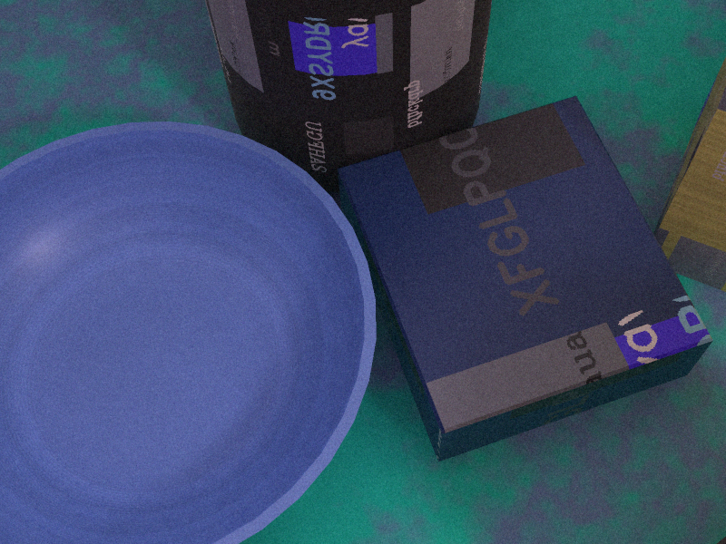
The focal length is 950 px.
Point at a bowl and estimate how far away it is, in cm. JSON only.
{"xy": [171, 336], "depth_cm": 27.5}
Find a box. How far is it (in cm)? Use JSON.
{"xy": [517, 276], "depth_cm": 25.5}
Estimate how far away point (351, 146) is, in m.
0.271
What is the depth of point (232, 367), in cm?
27.0
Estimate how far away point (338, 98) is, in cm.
25.1
